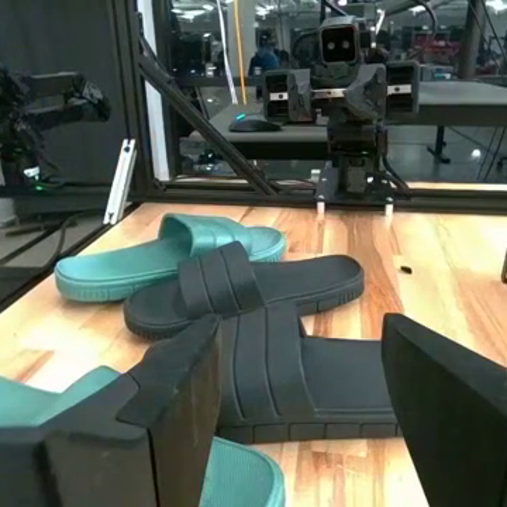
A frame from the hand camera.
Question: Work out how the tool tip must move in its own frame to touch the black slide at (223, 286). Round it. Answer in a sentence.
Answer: It's 5 cm left, 11 cm down and 27 cm forward in the gripper's frame.

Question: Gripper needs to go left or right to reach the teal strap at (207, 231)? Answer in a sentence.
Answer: The lateral correction needed for the teal strap at (207, 231) is to the left.

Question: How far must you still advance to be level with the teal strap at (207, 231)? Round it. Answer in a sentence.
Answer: The approach-axis offset between the TCP and the teal strap at (207, 231) is 38 cm.

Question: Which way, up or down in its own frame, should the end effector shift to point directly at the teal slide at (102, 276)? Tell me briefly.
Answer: It's down in the gripper's frame.

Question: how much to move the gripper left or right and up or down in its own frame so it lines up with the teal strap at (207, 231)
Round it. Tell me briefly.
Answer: Move 7 cm left and 10 cm down.

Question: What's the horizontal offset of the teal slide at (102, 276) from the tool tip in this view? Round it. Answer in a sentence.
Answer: The sideways correction needed to align the end effector with the teal slide at (102, 276) is 17 cm left.

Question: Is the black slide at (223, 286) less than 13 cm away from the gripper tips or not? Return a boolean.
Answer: False

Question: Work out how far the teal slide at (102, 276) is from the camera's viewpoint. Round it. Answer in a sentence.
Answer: The distance between the lens and the teal slide at (102, 276) is 46 cm.

